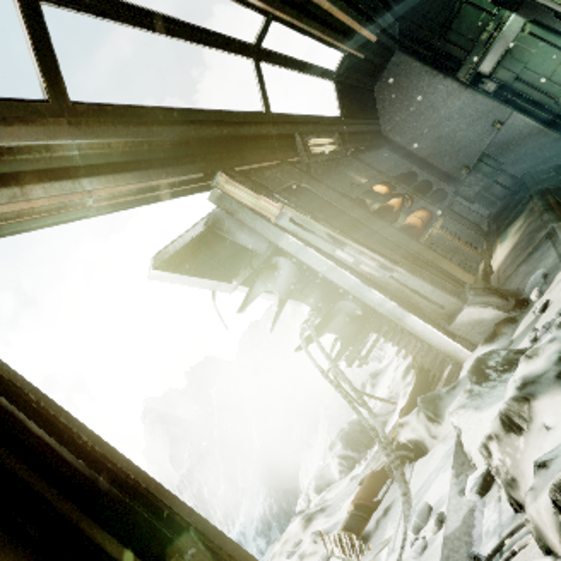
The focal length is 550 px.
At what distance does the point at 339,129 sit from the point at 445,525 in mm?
7599

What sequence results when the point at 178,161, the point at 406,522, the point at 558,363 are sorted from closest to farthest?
the point at 558,363 < the point at 406,522 < the point at 178,161

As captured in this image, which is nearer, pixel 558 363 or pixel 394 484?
pixel 558 363

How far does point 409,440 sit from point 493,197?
376 inches

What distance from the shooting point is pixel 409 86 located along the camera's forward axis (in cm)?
1277

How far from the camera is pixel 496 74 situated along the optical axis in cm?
1226

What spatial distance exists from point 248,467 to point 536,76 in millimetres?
14644

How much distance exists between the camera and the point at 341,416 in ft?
52.4

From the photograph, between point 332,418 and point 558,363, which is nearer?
point 558,363

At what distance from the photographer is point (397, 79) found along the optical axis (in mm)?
12808

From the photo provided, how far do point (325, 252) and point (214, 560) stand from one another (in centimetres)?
380

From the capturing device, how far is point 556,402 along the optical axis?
2.35 meters

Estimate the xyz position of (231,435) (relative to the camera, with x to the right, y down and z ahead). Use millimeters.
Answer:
(-1993, 6276, 21340)

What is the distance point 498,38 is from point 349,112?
12.6 ft

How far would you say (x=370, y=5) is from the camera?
9845mm

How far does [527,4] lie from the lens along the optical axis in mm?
11847

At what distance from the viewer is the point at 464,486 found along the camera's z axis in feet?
9.85

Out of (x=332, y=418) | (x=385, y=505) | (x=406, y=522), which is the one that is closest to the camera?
(x=406, y=522)

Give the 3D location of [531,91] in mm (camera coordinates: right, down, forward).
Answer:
(4808, -3609, 12153)

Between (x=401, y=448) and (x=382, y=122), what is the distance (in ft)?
33.0

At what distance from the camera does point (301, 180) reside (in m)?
6.23

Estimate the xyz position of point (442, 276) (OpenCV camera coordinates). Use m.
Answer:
(1.58, 0.00, 5.86)

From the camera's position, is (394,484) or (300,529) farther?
(300,529)
